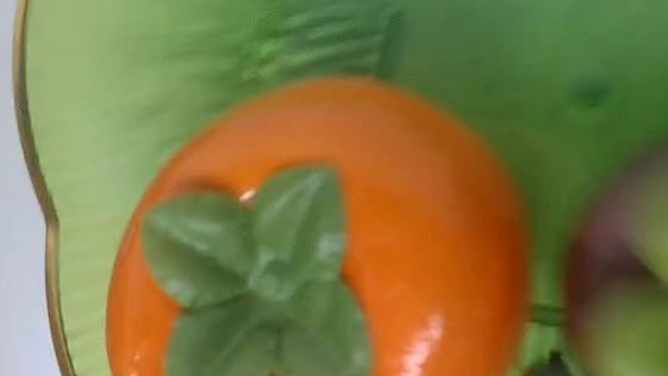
distance camera the round orange fruit at pixel [400, 297]
A: 4.7 inches
B: 7.7 inches
-> B
Range to the spot at [55, 119]?
A: 2.3 inches
B: 4.9 inches
C: 10.3 inches
-> C
Would the spot at [656, 202] be farther from the viewpoint than the spot at [249, 148]?
A: Yes
B: No
-> B
